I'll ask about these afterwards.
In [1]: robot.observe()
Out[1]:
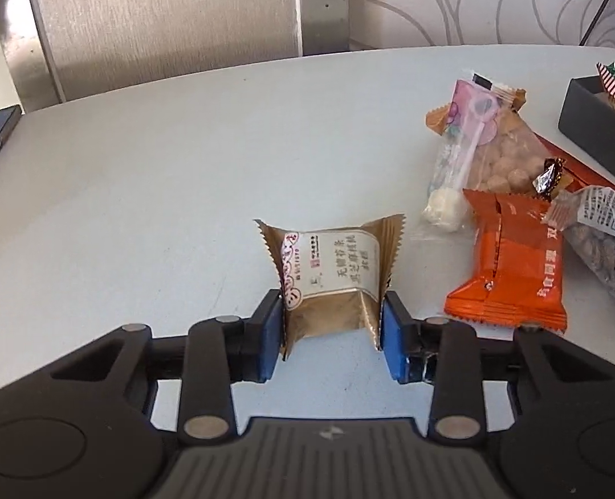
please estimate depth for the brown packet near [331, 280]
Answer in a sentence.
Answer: The camera sees the brown packet near [331, 280] at a depth of 14.4cm.
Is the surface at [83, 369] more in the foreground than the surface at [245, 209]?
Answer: yes
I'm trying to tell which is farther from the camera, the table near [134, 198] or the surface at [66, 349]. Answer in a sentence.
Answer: Of the two, the table near [134, 198] and the surface at [66, 349], the farther is the table near [134, 198].
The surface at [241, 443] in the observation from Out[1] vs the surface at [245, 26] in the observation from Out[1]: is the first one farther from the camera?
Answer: no
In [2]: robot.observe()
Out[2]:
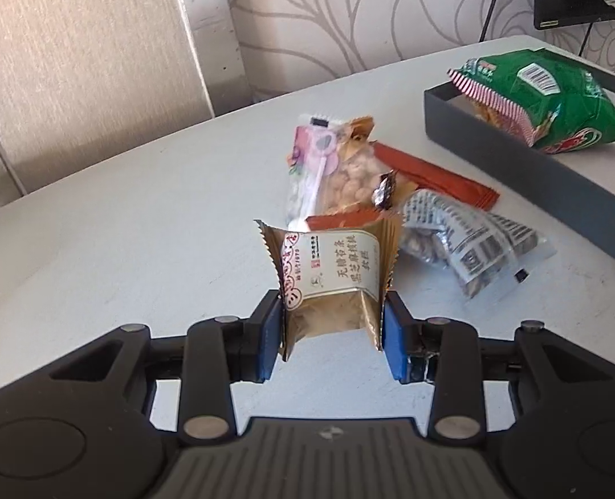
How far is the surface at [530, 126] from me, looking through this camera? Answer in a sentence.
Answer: The distance from the camera to the surface at [530, 126] is 23.9cm.
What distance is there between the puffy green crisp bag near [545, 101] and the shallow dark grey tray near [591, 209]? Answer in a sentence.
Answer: The real-world distance between the puffy green crisp bag near [545, 101] and the shallow dark grey tray near [591, 209] is approximately 7.4cm.
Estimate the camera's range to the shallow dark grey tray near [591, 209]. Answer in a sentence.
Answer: The distance between the camera and the shallow dark grey tray near [591, 209] comes out to 21.2cm.
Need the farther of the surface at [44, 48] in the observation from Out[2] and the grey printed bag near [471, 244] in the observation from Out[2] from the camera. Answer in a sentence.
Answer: Of the pair the surface at [44, 48] in the observation from Out[2] and the grey printed bag near [471, 244] in the observation from Out[2], the one farther out is the surface at [44, 48] in the observation from Out[2].
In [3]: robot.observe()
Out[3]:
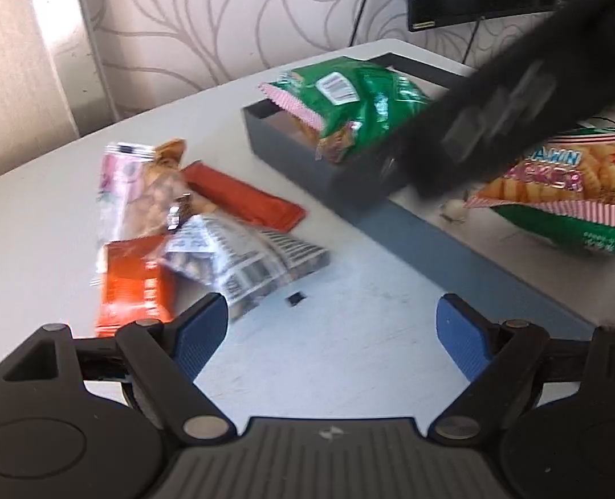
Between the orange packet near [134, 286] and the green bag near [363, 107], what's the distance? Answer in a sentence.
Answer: The straight-line distance between the orange packet near [134, 286] and the green bag near [363, 107] is 17.7cm.
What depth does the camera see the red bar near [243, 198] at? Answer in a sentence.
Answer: The camera depth at the red bar near [243, 198] is 28.8cm.
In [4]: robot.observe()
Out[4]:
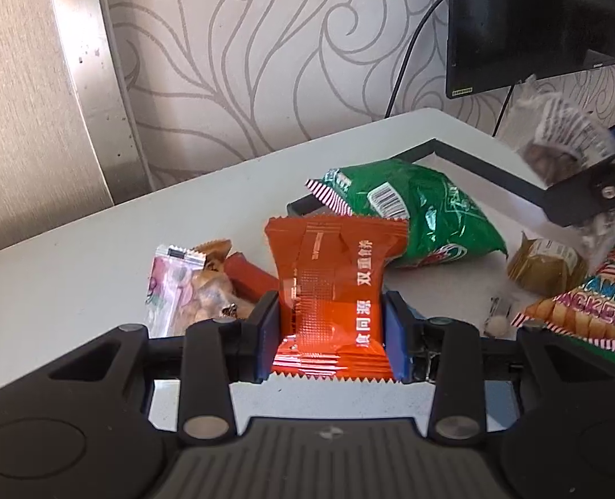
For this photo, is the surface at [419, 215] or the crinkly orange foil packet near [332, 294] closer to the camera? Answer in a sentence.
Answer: From the camera's viewpoint, the closer of the surface at [419, 215] and the crinkly orange foil packet near [332, 294] is the crinkly orange foil packet near [332, 294].
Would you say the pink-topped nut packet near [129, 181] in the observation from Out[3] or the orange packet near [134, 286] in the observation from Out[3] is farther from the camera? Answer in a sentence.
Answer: Of the pink-topped nut packet near [129, 181] in the observation from Out[3] and the orange packet near [134, 286] in the observation from Out[3], the one with the larger depth is the pink-topped nut packet.
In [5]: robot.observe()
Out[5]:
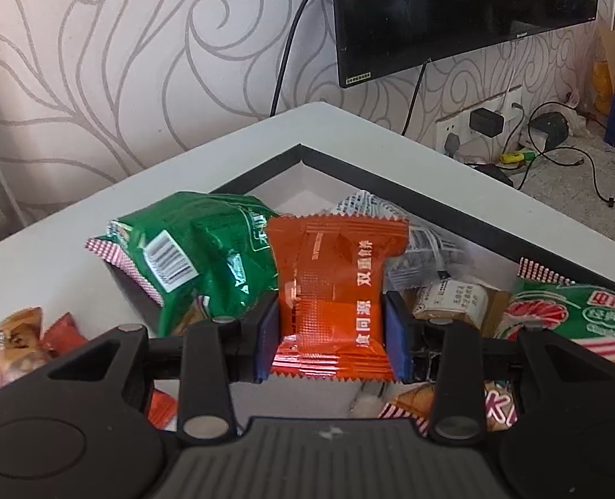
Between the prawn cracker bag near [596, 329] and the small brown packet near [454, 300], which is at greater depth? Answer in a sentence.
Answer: Seen from the camera, of the prawn cracker bag near [596, 329] and the small brown packet near [454, 300] the further one is the small brown packet.
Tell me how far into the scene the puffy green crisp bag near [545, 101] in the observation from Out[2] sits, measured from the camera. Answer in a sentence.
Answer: Looking through the camera, the puffy green crisp bag near [545, 101] in the observation from Out[2] is about 22.5cm away.
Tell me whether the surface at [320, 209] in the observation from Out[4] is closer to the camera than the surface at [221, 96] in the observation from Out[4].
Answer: yes
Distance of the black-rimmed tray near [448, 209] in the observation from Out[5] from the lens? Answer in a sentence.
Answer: The black-rimmed tray near [448, 209] in the observation from Out[5] sits 24.9cm from the camera.
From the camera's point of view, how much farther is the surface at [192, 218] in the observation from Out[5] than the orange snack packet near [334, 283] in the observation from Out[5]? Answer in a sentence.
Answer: Relative to the camera, the surface at [192, 218] in the observation from Out[5] is deeper than the orange snack packet near [334, 283] in the observation from Out[5] by 5.9cm.
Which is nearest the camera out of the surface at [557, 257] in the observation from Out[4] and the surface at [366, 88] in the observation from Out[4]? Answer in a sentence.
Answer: The surface at [557, 257] in the observation from Out[4] and the surface at [366, 88] in the observation from Out[4] differ in depth, and the closer of them is the surface at [557, 257] in the observation from Out[4].
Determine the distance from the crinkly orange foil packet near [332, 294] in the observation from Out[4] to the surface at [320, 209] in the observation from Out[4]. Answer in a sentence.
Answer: The actual distance between the crinkly orange foil packet near [332, 294] in the observation from Out[4] and the surface at [320, 209] in the observation from Out[4] is close to 19.8cm.
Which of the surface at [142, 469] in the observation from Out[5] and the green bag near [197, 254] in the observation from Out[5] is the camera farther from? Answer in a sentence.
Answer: Of the surface at [142, 469] in the observation from Out[5] and the green bag near [197, 254] in the observation from Out[5], the one farther from the camera is the green bag near [197, 254] in the observation from Out[5].
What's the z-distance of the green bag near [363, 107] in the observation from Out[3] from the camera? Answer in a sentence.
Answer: The distance between the camera and the green bag near [363, 107] in the observation from Out[3] comes out to 26.3cm.
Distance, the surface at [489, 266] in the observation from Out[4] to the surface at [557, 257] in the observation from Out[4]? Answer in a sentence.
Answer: distance from the surface at [489, 266] in the observation from Out[4] to the surface at [557, 257] in the observation from Out[4] is roughly 5.9cm
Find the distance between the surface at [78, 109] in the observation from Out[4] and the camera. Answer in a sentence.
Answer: The distance from the camera to the surface at [78, 109] in the observation from Out[4] is 42.0cm.
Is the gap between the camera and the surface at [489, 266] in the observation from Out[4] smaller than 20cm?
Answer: no
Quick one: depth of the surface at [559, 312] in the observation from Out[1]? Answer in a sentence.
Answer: From the look of it, the surface at [559, 312] in the observation from Out[1] is 15.9cm from the camera.
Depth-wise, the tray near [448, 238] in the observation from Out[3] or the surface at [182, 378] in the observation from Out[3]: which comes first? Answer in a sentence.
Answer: In the comparison between the tray near [448, 238] in the observation from Out[3] and the surface at [182, 378] in the observation from Out[3], the closer to the camera is the surface at [182, 378] in the observation from Out[3].
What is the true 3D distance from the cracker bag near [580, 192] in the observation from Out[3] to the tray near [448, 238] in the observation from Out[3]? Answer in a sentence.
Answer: Measured in 3D, the distance from the cracker bag near [580, 192] in the observation from Out[3] to the tray near [448, 238] in the observation from Out[3] is 7.4cm.
